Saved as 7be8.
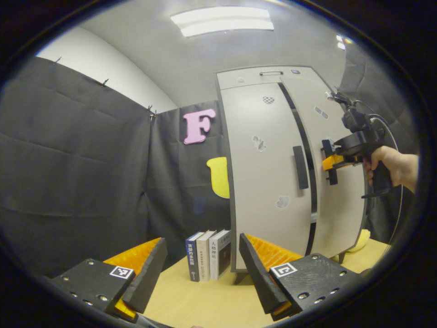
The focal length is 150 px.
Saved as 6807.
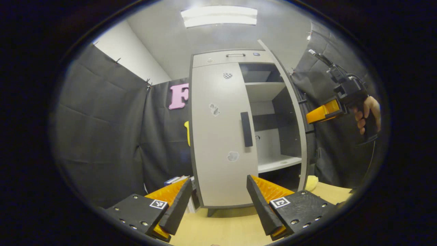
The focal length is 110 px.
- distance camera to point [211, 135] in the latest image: 46.7 cm
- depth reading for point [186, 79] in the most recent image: 122.8 cm
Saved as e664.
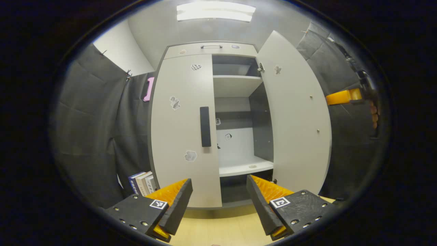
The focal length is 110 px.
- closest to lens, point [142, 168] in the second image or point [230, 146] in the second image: point [230, 146] in the second image
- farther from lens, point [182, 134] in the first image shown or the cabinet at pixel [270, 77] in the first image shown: point [182, 134] in the first image shown
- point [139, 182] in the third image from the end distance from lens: 100.1 cm
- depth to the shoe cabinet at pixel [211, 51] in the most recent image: 47.1 cm
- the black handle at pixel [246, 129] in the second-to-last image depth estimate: 41.6 cm
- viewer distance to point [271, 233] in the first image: 43.2 cm
